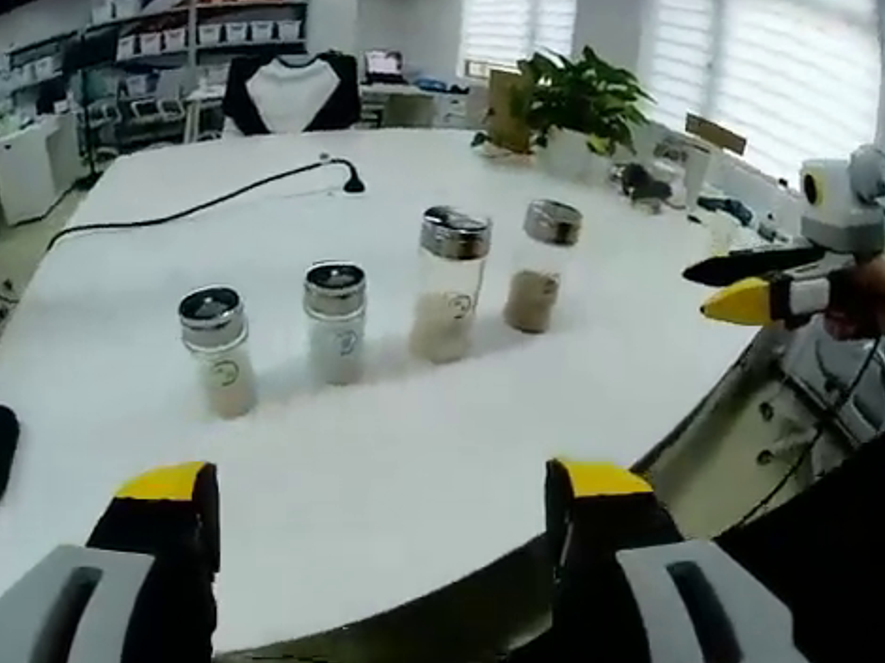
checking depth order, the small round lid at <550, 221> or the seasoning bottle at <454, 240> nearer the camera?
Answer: The seasoning bottle.
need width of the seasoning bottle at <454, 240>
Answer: 4.6 cm.
